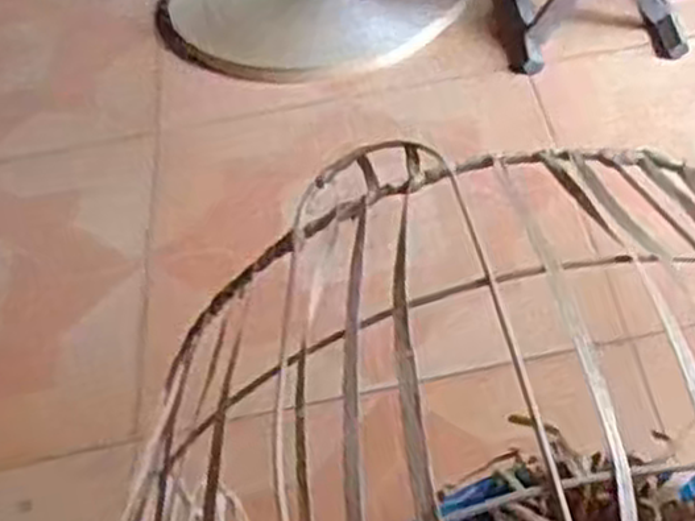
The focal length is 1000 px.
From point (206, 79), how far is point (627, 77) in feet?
2.227

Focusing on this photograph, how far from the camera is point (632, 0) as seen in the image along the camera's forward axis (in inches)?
61.07

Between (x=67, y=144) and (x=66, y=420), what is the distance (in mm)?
558

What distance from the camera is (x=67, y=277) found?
4.629 ft

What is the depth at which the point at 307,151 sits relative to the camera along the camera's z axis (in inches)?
58.91

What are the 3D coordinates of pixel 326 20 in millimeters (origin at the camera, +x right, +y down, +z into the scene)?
(-25, -400, 1717)

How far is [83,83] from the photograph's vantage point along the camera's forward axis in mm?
1734

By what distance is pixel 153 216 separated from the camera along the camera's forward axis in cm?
147.4

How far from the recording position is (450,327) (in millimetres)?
1343

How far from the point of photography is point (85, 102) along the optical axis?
1709 mm

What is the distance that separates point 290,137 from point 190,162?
15.1 centimetres

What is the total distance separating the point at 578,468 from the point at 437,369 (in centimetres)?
43.4

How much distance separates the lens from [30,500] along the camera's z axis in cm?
116.4

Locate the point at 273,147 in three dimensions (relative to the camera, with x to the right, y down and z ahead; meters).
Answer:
(-0.100, -0.167, 1.529)

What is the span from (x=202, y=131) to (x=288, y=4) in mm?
339

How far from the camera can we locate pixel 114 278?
4.556 ft

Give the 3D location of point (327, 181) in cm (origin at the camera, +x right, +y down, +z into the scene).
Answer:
(-0.8, -4.6, 60.1)
